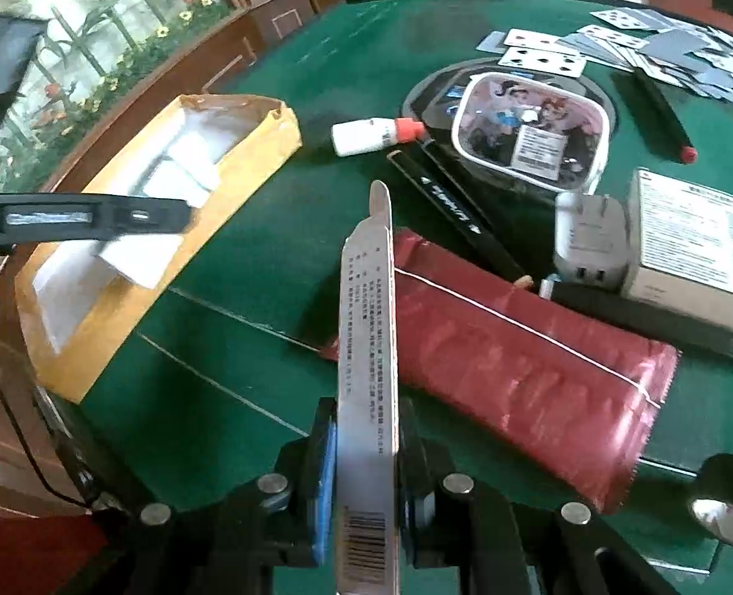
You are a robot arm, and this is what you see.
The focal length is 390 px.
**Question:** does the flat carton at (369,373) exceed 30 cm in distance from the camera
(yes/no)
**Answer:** No.

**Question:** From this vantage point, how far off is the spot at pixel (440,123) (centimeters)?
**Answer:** 29.2 cm.

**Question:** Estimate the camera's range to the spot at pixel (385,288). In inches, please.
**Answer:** 4.6 in.

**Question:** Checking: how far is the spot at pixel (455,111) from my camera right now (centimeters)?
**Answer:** 29.6 cm.

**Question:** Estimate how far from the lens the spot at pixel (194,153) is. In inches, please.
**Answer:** 7.4 in.

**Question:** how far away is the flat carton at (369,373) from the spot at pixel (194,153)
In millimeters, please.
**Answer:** 163 mm.

